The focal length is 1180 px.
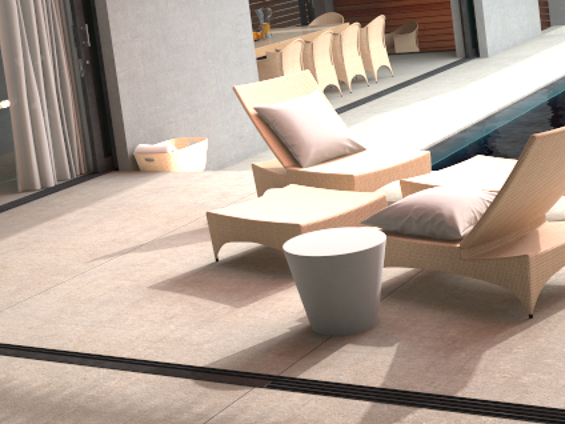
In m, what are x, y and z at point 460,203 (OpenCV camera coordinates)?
(0.85, -0.05, 5.77)

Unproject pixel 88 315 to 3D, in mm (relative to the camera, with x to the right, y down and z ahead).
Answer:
(-1007, 533, 6169)

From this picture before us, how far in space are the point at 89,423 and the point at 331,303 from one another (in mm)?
1243

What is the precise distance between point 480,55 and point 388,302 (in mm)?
11632

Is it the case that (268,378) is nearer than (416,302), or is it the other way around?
(268,378)

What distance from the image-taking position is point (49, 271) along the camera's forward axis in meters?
7.12

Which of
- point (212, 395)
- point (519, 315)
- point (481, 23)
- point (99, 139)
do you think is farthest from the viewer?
point (481, 23)

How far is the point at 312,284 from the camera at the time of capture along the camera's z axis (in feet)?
17.6

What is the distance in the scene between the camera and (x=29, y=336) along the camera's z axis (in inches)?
234

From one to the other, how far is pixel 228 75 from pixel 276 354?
6262 mm

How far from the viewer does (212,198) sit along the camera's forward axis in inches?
337

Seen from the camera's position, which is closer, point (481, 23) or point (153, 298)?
point (153, 298)

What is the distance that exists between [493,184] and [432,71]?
940 centimetres

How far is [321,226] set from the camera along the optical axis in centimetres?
640

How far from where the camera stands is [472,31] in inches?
667

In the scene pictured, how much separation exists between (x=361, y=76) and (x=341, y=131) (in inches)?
331

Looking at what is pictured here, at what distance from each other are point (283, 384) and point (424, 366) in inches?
23.0

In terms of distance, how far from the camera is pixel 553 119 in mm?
11634

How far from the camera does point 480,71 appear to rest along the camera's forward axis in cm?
1556

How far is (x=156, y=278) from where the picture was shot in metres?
6.70

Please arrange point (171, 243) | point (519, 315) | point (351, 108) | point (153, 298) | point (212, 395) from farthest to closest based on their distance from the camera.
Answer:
point (351, 108), point (171, 243), point (153, 298), point (519, 315), point (212, 395)

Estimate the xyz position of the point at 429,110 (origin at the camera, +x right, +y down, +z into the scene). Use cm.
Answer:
(161, -112, 1304)
